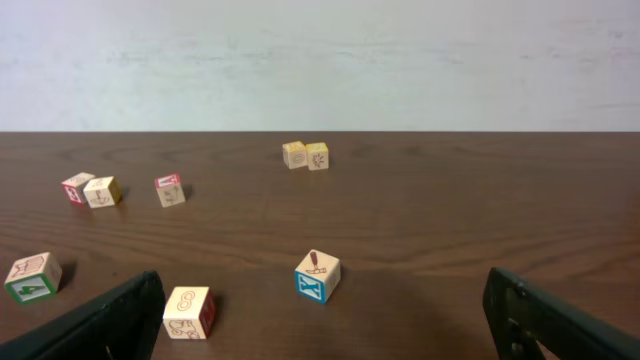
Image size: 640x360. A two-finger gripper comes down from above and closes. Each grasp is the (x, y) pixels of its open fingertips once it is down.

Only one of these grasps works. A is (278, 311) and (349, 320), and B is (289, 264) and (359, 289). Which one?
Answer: B

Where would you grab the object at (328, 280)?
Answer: [[290, 264], [353, 298]]

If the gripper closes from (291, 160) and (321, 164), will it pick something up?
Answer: No

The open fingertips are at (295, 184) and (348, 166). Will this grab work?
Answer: No

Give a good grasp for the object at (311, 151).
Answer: [[278, 164], [332, 165]]

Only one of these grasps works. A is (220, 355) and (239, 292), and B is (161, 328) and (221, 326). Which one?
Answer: B

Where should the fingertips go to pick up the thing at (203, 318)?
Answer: [[163, 320], [224, 321]]

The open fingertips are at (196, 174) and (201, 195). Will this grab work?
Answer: No

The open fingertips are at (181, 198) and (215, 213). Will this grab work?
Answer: No

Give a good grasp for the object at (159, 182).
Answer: [[145, 205], [198, 188]]

